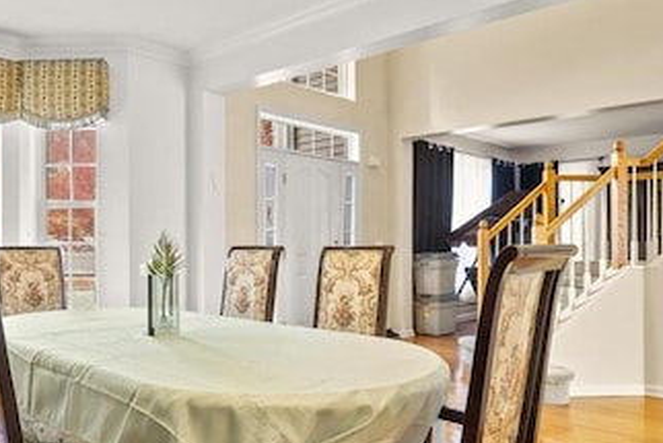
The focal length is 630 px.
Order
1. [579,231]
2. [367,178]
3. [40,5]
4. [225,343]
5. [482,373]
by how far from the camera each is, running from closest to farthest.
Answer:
[482,373], [225,343], [40,5], [579,231], [367,178]

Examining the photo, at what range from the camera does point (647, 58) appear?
18.4ft

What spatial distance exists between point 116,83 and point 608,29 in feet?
14.0

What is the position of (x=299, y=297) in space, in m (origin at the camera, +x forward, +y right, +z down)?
(6.39, -0.35, 0.79)

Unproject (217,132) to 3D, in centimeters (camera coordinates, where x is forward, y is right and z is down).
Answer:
(491, -92, -70)

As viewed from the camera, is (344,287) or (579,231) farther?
(579,231)

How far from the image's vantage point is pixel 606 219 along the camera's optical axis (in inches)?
214

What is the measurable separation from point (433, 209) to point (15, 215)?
16.6ft

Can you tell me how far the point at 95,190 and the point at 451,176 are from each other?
510cm

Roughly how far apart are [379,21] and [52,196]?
2.63m

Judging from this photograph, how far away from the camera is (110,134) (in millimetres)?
4472

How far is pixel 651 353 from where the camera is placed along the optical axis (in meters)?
4.65

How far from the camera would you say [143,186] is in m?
4.53

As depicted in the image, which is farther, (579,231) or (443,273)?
(443,273)

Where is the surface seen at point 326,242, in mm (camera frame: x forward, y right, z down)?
(6732, -78, 226)

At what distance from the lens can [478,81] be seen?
21.8 feet

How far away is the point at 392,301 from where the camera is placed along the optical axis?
7094 millimetres

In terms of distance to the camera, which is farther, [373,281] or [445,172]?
[445,172]

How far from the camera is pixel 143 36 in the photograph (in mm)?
4414

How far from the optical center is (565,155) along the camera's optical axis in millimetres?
9641

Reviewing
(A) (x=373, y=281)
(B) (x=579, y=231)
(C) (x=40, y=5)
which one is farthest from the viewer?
(B) (x=579, y=231)

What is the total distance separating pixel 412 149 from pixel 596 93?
86.4 inches

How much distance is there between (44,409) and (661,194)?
4752 millimetres
